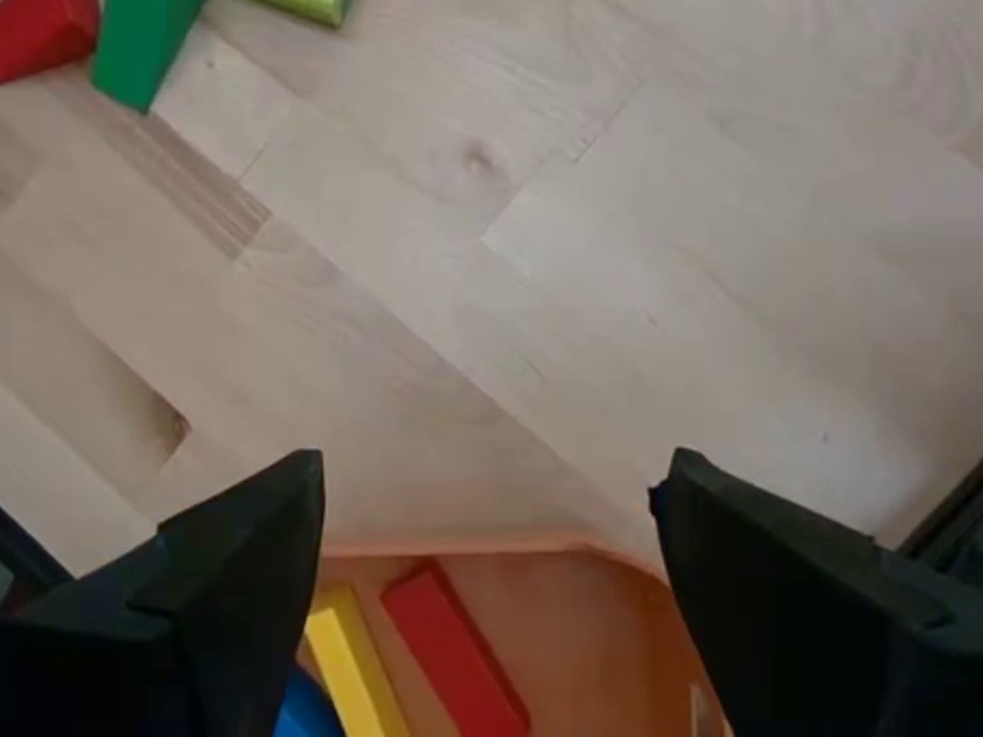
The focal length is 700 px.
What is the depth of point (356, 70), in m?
0.294
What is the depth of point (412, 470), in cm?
29.5
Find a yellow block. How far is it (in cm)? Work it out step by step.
Pixel: (337, 632)
Endpoints: (324, 680), (378, 658)
Apparent size = √((378 - 324)² + (680 - 658)²) = 58 px
True size ≈ 2.3 cm
Depth = focal length × true size / apparent size = 700 × 2.3 / 58 = 27.8 cm
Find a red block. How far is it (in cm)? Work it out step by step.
Pixel: (442, 638)
Endpoints: (429, 677), (486, 643)
Apparent size = √((486 - 429)² + (677 - 643)²) = 66 px
True size ≈ 2.7 cm
Depth = focal length × true size / apparent size = 700 × 2.7 / 66 = 28.6 cm
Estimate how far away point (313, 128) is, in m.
0.297
